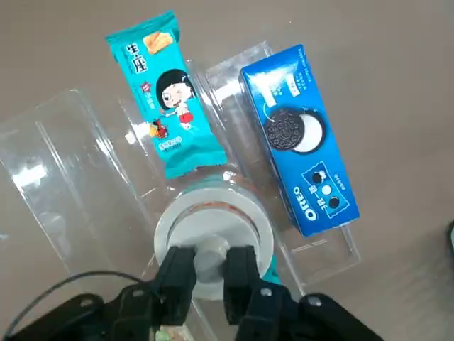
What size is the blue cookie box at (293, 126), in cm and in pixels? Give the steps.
Actual span ≈ 17.2 cm
Edge pixels: (269, 57), (329, 228)
Apparent span = √((329 − 269)² + (228 − 57)²) = 181 px
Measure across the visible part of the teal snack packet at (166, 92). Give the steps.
Actual span ≈ 11.7 cm
Edge pixels: (139, 24), (196, 166)
Apparent span = √((196 − 139)² + (166 − 24)²) = 153 px
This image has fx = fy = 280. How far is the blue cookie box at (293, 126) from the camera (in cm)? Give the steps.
Distance = focal length × actual span ÷ apparent span = 280 × 17.2 ÷ 181 = 26.6 cm
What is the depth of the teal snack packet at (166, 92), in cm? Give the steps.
Distance = focal length × actual span ÷ apparent span = 280 × 11.7 ÷ 153 = 21.4 cm
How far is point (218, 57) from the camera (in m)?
0.33
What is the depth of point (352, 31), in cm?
32.6
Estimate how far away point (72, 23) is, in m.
0.32
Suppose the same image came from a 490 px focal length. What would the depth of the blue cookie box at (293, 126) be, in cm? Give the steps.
Distance = focal length × actual span ÷ apparent span = 490 × 17.2 ÷ 181 = 46.6 cm
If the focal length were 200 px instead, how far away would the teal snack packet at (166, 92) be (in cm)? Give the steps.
Distance = focal length × actual span ÷ apparent span = 200 × 11.7 ÷ 153 = 15.3 cm
